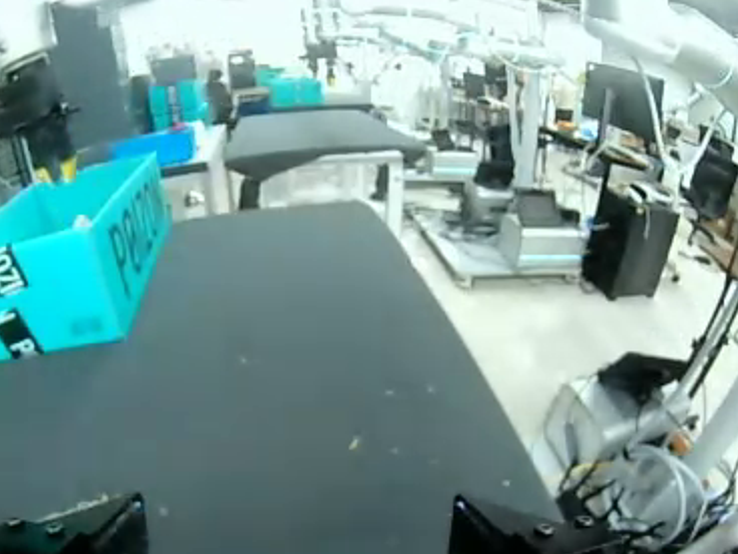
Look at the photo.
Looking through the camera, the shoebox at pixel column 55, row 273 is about 15.5 inches away.
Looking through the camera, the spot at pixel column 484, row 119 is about 133.2 inches away.
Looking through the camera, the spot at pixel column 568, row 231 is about 77.7 inches away.
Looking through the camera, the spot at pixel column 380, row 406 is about 15.4 inches away.
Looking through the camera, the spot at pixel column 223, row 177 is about 58.9 inches away.
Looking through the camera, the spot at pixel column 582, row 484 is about 36.3 inches away.
